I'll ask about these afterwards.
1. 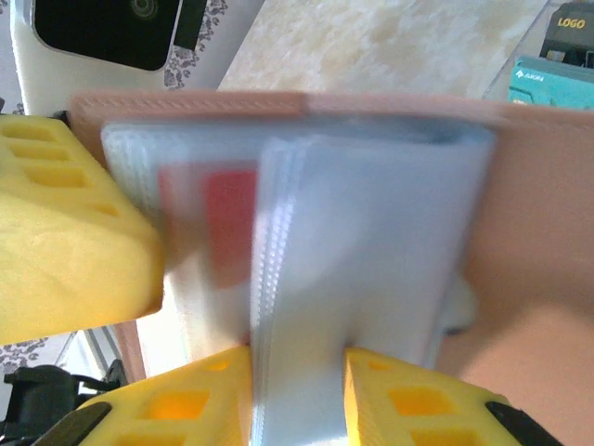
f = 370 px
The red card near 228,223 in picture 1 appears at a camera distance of 0.08 metres.
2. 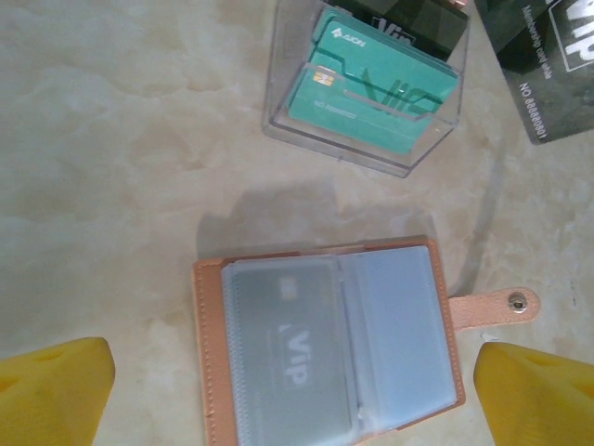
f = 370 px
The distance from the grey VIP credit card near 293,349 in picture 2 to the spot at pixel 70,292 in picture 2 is 0.10 metres.
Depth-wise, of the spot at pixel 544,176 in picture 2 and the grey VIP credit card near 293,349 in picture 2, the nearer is the grey VIP credit card near 293,349 in picture 2.
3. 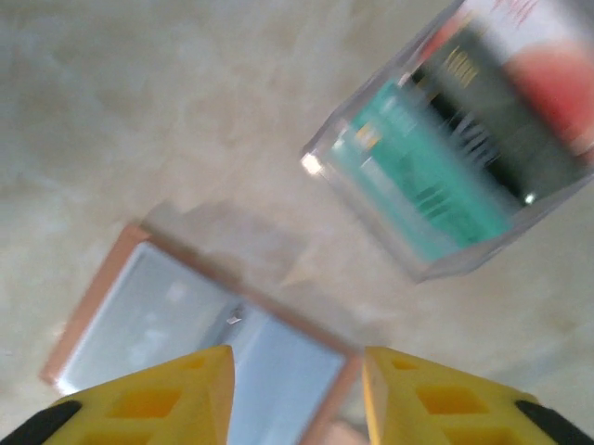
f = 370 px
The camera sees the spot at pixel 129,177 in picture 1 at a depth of 0.07 metres.
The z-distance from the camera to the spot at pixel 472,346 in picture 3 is 0.22 metres.
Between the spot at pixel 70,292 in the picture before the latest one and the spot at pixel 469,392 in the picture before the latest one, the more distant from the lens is the spot at pixel 469,392 in the picture before the latest one.
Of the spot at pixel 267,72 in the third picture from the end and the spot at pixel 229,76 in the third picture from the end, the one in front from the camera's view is the spot at pixel 267,72 in the third picture from the end.
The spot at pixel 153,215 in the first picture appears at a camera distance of 0.08 metres.
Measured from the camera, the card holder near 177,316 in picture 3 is 0.21 metres away.
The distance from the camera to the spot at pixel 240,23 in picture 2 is 0.22 metres.
